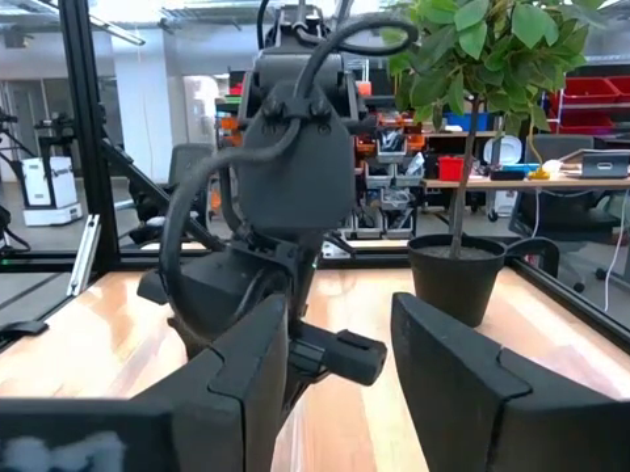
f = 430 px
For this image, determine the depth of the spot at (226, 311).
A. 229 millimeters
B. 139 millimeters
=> A
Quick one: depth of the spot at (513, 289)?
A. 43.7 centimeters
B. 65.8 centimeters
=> B
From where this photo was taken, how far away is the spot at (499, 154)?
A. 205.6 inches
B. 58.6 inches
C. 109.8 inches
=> C
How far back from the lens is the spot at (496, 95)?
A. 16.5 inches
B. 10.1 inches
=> A
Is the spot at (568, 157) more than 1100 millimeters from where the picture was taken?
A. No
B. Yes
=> B
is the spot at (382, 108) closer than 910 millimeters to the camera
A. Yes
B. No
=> B
